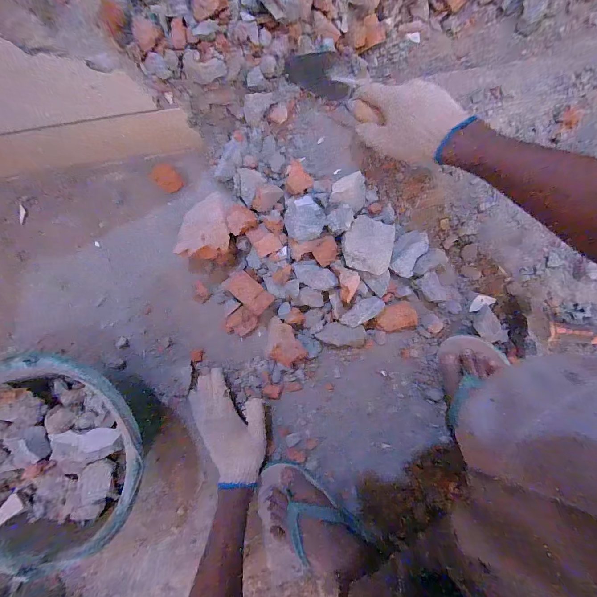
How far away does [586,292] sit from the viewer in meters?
0.504

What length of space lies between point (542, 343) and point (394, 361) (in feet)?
0.735

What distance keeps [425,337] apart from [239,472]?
1.215 ft

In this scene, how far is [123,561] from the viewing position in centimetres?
50.9

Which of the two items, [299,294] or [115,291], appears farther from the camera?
[115,291]

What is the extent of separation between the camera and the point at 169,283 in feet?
1.795

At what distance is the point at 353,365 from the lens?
1.695 ft

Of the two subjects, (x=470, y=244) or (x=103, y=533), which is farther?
(x=470, y=244)

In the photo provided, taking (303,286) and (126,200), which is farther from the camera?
(126,200)

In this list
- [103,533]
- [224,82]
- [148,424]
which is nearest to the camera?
[103,533]

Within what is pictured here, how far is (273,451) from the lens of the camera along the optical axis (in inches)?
19.96

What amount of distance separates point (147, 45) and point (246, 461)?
596 millimetres

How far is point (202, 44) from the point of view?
404mm

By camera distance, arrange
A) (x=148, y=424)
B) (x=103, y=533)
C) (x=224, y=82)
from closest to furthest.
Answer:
(x=103, y=533)
(x=224, y=82)
(x=148, y=424)

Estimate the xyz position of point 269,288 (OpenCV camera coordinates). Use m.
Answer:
(-0.048, -0.017, 0.500)

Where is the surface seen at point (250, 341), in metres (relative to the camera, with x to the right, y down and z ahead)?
(-0.085, 0.076, 0.524)

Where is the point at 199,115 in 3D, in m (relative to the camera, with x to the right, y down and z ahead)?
(-0.156, -0.289, 0.472)

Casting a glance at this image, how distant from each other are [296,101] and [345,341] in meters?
0.419

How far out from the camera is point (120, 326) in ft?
1.756

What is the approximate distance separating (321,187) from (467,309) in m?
0.320

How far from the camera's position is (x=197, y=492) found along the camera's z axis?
1.709ft

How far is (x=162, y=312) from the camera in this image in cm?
54.4

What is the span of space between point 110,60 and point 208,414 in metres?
0.495
